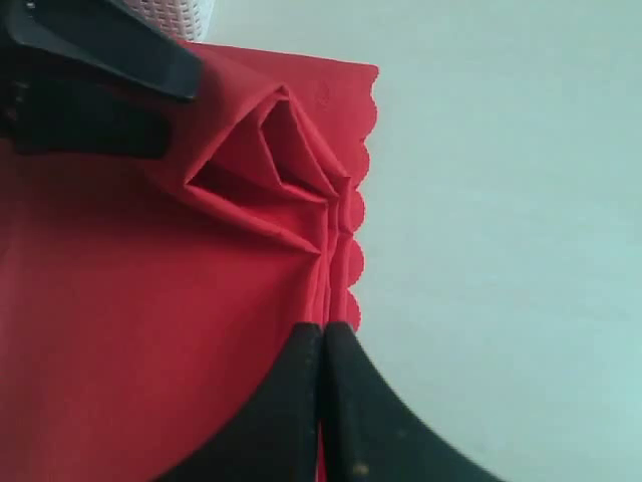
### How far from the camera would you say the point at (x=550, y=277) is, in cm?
Maybe 34.8 cm.

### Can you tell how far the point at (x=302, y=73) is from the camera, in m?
It's about 0.376 m away.

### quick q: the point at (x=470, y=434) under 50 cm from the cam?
yes

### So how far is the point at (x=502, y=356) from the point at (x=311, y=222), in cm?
15.2 cm

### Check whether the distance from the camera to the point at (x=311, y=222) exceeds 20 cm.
yes

